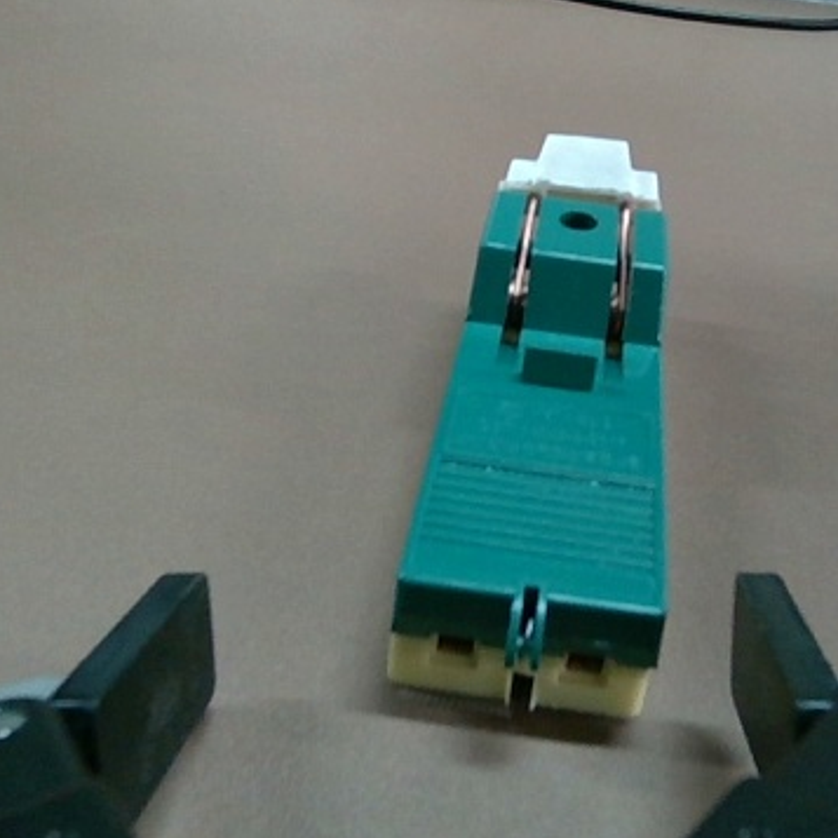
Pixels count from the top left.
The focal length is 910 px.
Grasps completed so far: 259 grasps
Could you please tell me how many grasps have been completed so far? So far, 259 grasps have been completed.
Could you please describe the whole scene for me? A green electrical knife switch with a cream base and a white end piece lies on a plain brownish surface, with two copper-coloured metal strips showing near its far end. The dark jaws of a gripper reach in from the lower left and lower right corners. Part of a thin black cable is visible at the top right.
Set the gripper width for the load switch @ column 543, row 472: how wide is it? approx. 4.2 cm
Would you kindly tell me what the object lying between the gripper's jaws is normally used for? Turning an electrical circuit on or off.
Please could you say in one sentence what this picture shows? The picture shows a green and cream electrical switch resting on a brownish surface in front of a gripper's two dark jaws.
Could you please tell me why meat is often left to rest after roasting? Resting lets the juices settle back through the meat, so less is lost when it is carved.
